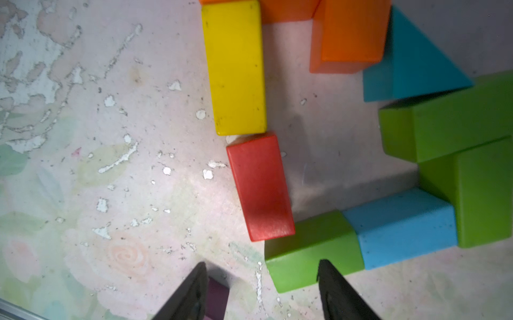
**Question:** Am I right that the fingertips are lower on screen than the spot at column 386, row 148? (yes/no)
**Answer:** yes

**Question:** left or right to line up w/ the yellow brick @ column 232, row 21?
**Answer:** left

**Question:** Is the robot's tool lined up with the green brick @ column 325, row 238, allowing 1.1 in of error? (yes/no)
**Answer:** no

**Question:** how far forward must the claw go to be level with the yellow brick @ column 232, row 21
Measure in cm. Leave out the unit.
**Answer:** 5

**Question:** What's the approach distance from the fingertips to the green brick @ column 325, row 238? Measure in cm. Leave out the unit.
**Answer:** 2

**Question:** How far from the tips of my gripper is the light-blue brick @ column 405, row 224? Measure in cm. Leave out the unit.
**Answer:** 9

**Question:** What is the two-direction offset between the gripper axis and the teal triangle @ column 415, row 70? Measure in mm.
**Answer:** right: 77, up: 87

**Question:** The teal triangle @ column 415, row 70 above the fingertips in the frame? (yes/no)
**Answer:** yes

